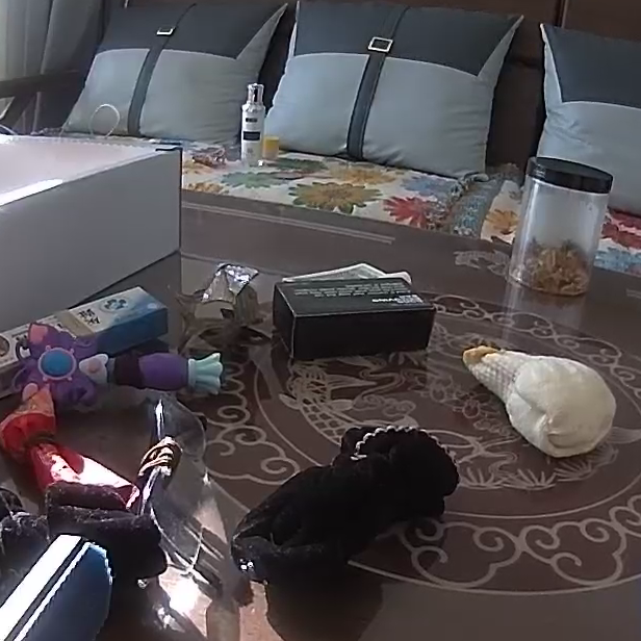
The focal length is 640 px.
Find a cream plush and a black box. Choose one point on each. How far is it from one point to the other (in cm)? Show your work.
Cream plush: at (549, 404), depth ~ 34.2 cm
Black box: at (351, 315), depth ~ 42.4 cm
Gap in the image plane ~ 12.4 cm
Depth gap = 42.4 - 34.2 = 8.2 cm
Straight-line distance = sqrt(gap in the image plane**2 + depth gap**2) = sqrt(12.4**2 + 8.2**2) = 14.9 cm
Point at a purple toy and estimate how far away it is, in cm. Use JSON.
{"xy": [93, 368], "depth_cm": 34.3}
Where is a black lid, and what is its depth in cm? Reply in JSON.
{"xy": [570, 172], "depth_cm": 55.6}
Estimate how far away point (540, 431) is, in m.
0.347
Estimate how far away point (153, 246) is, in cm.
55.5
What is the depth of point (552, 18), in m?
1.378
